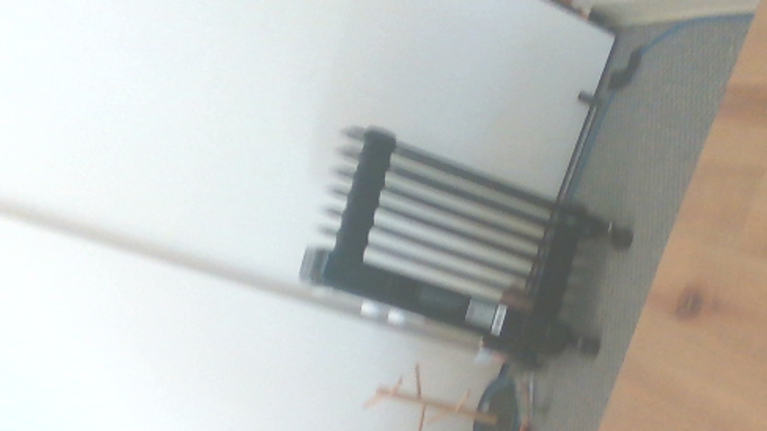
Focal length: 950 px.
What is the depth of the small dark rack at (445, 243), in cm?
201.2
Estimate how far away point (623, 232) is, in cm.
206.1
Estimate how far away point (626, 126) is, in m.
2.20
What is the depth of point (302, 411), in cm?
221.0
